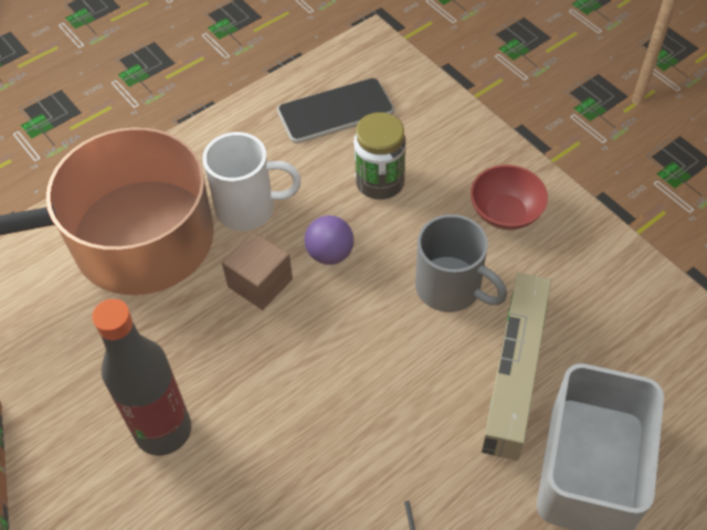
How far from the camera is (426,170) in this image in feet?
3.860

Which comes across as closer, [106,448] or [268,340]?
[106,448]

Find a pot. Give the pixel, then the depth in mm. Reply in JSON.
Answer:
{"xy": [116, 211], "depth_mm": 1146}

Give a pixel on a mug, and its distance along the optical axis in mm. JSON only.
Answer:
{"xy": [454, 252], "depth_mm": 1088}

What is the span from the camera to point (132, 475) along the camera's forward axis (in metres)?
0.965

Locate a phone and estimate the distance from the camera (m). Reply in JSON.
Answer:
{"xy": [333, 109], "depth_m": 1.225}

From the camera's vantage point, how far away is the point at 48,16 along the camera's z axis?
99.32 inches

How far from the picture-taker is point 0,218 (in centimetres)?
101.9

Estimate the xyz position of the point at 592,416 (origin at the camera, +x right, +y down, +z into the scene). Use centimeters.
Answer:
(25.0, 15.9, 98.4)

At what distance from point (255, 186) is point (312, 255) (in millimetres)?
101

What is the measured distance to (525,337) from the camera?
989 mm

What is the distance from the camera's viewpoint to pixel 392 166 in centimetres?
109.7

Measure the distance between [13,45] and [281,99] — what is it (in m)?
1.481

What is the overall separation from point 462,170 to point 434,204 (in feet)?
0.211

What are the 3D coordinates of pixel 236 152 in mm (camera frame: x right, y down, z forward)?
(-136, -131, 1116)

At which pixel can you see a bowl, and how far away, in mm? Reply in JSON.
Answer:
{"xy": [508, 197], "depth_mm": 1146}

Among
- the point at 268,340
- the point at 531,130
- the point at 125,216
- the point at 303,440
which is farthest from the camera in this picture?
the point at 531,130

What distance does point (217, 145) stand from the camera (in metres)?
1.091

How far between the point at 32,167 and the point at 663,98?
1522mm

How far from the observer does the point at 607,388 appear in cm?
95.3
